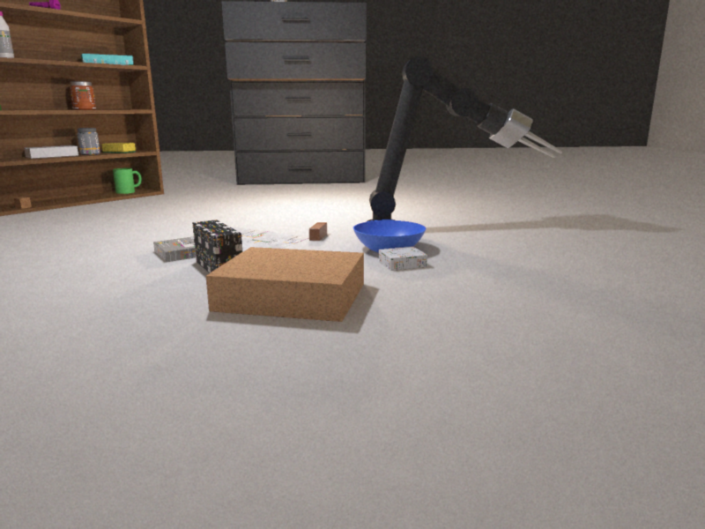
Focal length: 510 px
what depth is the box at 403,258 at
3.7 ft.
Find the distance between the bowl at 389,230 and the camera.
4.5 ft.
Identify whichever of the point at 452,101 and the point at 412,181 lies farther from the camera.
The point at 412,181.
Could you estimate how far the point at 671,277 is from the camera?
3.6 ft.
